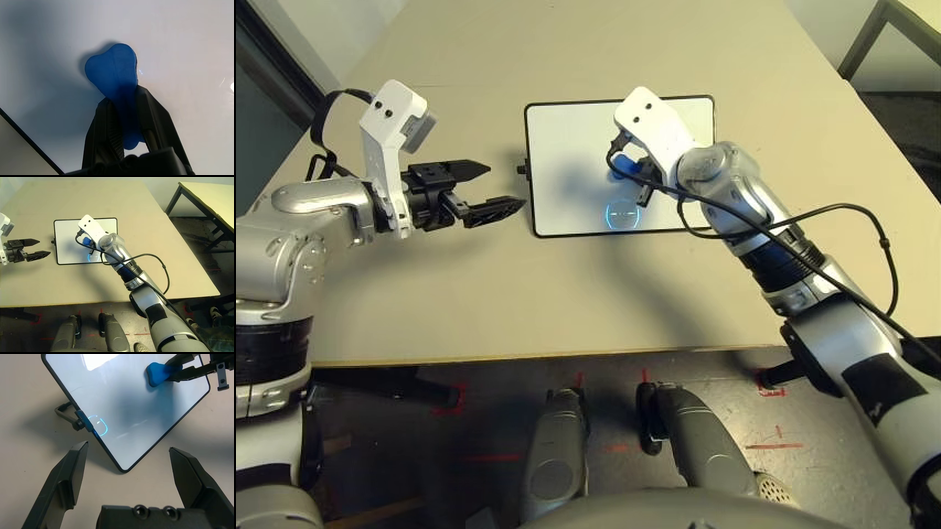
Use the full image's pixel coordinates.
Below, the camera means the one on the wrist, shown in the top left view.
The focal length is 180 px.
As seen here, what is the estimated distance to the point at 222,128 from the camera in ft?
0.468

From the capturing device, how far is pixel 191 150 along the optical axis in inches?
6.07

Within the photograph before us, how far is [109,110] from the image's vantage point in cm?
10.7

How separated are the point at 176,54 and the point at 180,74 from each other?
0.016 metres

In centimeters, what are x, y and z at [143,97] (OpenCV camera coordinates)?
(1.5, 0.6, 10.4)

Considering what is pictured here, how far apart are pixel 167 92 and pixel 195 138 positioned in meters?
0.049

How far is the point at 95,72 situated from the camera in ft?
0.405

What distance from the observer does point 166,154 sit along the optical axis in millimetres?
64

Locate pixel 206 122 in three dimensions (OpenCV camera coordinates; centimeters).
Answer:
(7.4, 2.9, 14.3)

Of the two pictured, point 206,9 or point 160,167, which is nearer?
point 160,167

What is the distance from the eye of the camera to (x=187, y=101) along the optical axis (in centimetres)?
14.0

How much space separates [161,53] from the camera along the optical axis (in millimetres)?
131

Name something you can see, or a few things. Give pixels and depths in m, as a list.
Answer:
- eraser (114, 72): 0.120 m

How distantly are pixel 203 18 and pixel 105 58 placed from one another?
2.88 inches

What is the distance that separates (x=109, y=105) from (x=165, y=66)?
0.055 meters

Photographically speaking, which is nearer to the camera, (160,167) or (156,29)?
(160,167)

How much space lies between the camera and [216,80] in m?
0.131

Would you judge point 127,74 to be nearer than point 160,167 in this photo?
No
